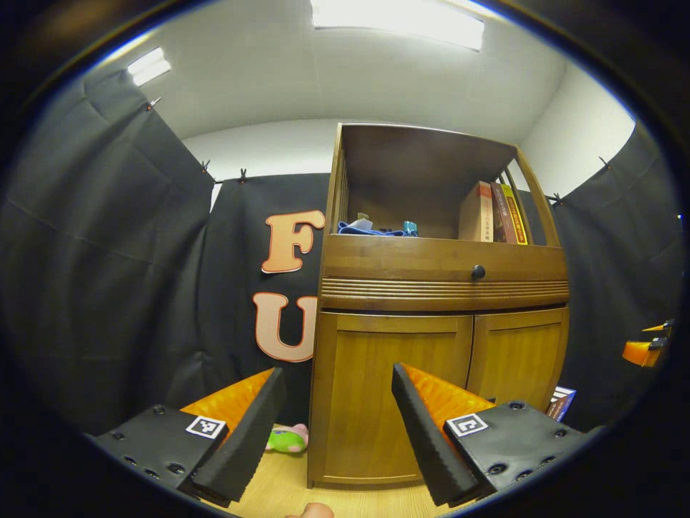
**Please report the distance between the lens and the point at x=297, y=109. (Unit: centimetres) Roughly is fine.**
186

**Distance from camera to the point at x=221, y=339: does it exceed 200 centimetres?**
no

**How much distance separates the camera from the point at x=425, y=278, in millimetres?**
391

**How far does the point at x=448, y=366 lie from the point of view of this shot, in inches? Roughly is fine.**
14

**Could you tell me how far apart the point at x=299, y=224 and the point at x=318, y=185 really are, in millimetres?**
275

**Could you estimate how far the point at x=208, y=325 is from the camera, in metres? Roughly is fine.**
0.83

